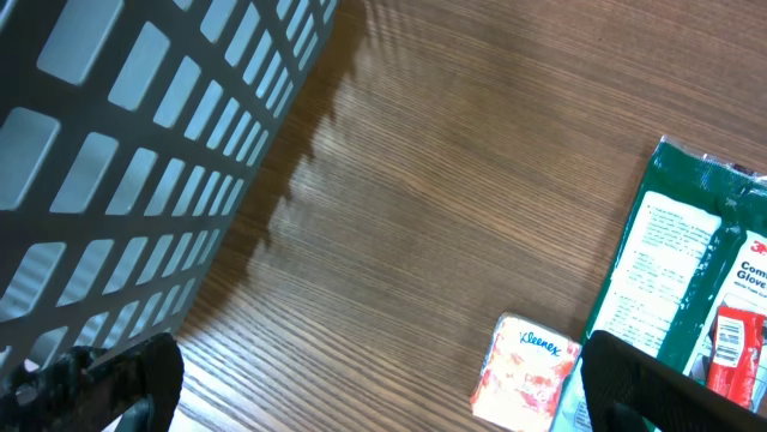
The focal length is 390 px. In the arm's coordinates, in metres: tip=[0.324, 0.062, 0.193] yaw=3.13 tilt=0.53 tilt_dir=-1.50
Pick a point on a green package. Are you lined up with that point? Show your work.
Green package: pixel (688, 268)
Spot straight below the gripper: (395, 281)
Gap right in the picture ≈ 0.210 m
Gap up in the picture ≈ 0.013 m
Picture right, in the arm's axes = (cos(yaw), sin(yaw)) = (cos(3.13), sin(3.13)) = (-1.000, 0.012)
Picture up, in the arm's axes = (-sin(yaw), cos(yaw)) = (-0.012, -1.000)
Move = gap right · picture right + gap up · picture up = 0.210 · (-1.000, 0.012) + 0.013 · (-0.012, -1.000) = (-0.210, -0.010) m
Goal = tip + move = (0.324, 0.062) + (-0.210, -0.010) = (0.114, 0.052) m
Length of the move = √((-0.210)² + (-0.010)²) = 0.210 m
Lined up (within 0.02 m)? 0.210 ≥ 0.02, so no
